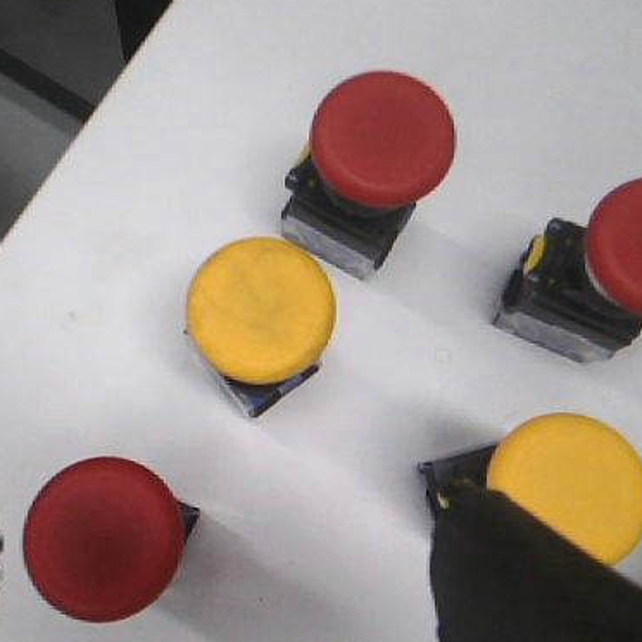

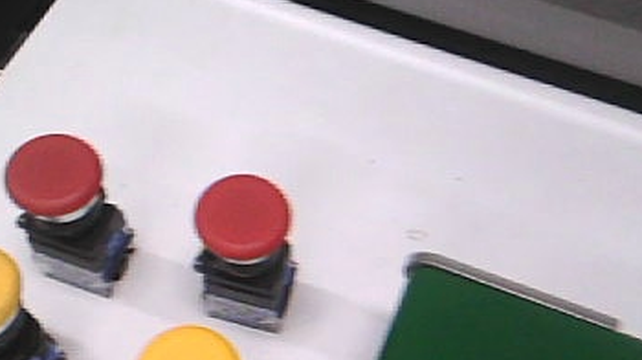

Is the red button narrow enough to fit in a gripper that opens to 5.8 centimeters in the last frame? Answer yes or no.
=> Yes
